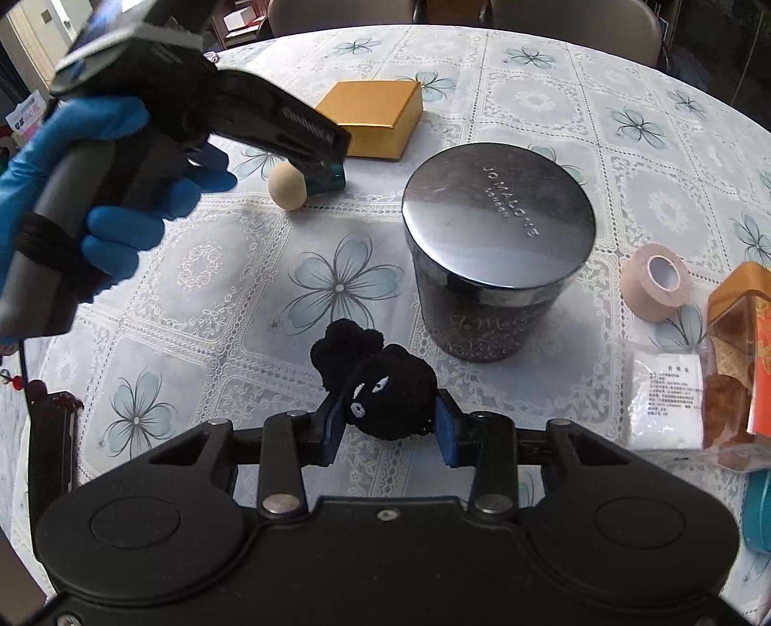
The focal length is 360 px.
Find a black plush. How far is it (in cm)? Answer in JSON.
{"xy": [389, 390], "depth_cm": 12.6}
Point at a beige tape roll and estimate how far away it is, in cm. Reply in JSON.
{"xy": [657, 283], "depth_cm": 18.0}
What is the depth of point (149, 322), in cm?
24.4
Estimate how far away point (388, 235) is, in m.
0.25
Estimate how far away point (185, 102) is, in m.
0.12
